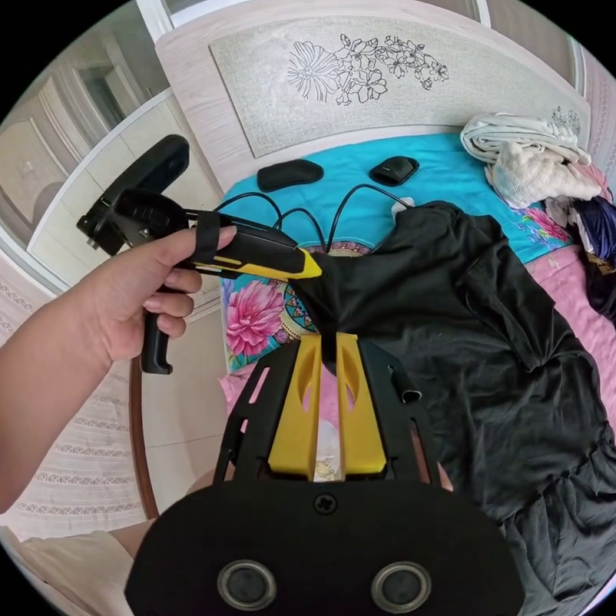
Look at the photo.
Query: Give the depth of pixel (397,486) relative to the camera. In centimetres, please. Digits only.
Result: 3.9
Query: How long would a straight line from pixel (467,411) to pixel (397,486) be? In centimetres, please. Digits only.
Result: 20.5
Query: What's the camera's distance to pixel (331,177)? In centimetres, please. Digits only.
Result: 46.2
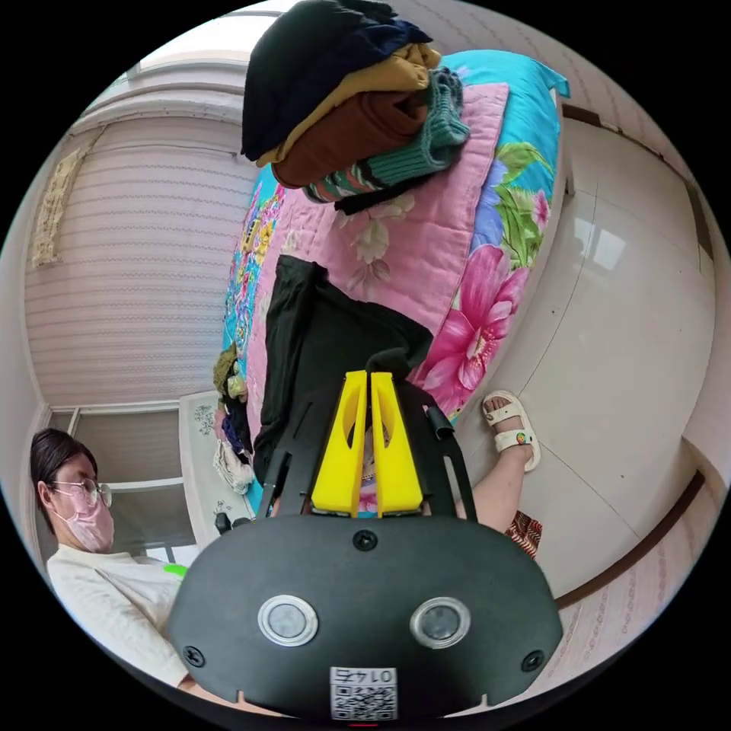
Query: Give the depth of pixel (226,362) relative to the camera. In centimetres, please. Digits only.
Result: 108.3
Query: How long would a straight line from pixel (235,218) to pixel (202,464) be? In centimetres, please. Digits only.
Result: 203.3
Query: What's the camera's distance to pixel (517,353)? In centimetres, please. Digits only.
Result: 64.1
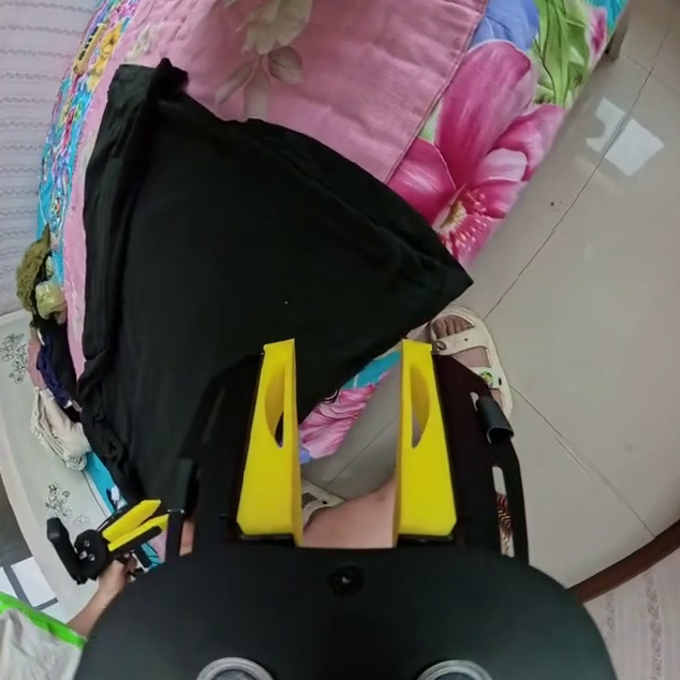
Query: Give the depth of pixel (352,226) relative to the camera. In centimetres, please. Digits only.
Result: 18.5
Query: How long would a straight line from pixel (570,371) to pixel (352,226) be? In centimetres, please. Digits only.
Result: 71.5
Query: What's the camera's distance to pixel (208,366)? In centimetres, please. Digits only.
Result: 28.7
